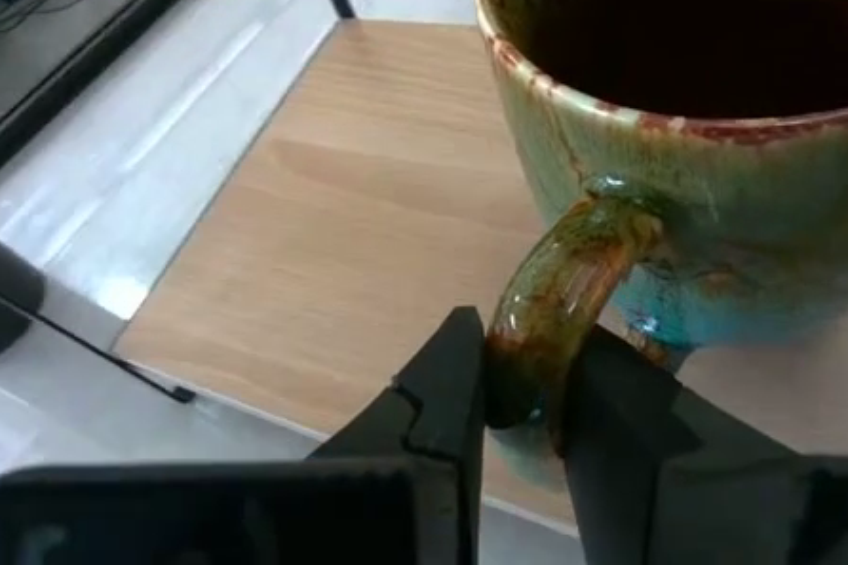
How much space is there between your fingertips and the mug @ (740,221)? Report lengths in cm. 4.3 centimeters
